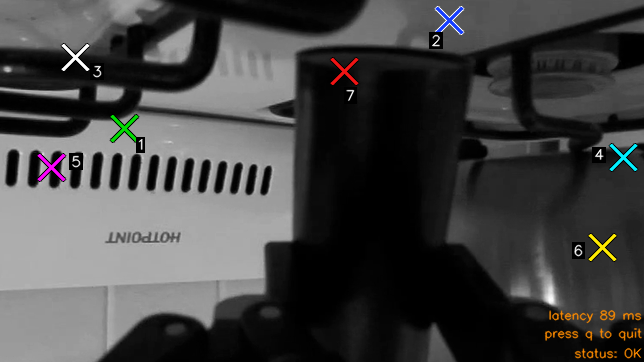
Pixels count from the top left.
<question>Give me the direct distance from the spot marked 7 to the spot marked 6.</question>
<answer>The direct distance between the spot marked 7 and the spot marked 6 works out to 6.7 in.</answer>
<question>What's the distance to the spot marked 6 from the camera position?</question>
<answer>The spot marked 6 appears at a camera distance of 10.3 in.</answer>
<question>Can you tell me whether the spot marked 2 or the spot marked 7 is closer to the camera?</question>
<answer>Of the spot marked 2 and the spot marked 7, the lower depth value goes to the spot marked 7.</answer>
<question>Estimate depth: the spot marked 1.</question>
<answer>The distance between the lens and the spot marked 1 is 13.1 in.</answer>
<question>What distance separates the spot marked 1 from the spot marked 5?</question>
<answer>A straight line from the spot marked 1 to the spot marked 5 would be 1.7 in long.</answer>
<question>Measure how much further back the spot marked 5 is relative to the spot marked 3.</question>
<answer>The extra depth of the spot marked 5 over the spot marked 3 is 7.2 in.</answer>
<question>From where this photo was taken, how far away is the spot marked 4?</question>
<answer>Measured from the camera, the spot marked 4 is 11.2 in away.</answer>
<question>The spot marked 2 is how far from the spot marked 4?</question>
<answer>Measured in 3D, the distance from the spot marked 4 to the spot marked 2 is 5.4 in.</answer>
